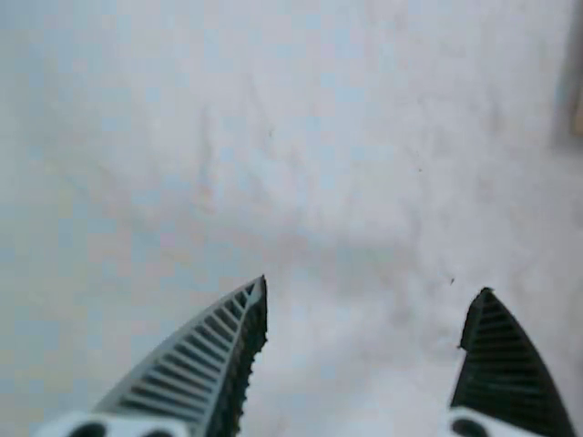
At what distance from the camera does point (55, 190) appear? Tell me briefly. Roughly 0.152 m from the viewpoint.
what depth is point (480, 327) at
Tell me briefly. Close to 0.101 m.
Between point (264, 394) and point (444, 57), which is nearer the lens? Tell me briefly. Point (444, 57), it seems.
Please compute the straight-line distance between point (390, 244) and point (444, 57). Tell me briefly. It comes to 0.063 m.
